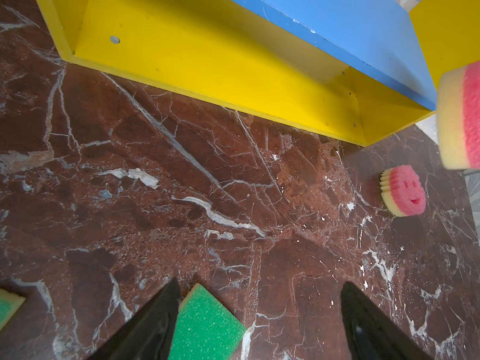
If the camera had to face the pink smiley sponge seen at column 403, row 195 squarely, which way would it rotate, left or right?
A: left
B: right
B: right

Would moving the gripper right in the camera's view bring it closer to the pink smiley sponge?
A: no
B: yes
B: yes

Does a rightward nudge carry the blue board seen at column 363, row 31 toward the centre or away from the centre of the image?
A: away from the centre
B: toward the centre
A: away from the centre

